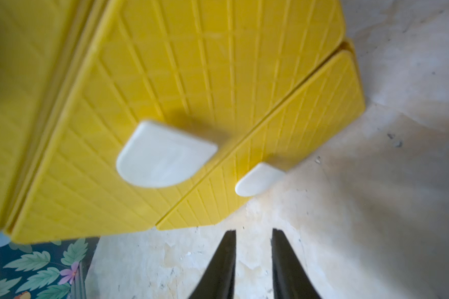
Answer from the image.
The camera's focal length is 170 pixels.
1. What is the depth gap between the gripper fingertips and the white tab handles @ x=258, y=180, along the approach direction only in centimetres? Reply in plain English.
4.2 centimetres ahead.
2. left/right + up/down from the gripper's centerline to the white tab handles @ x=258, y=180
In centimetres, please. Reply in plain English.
Slide 0.7 centimetres right and 0.5 centimetres up.
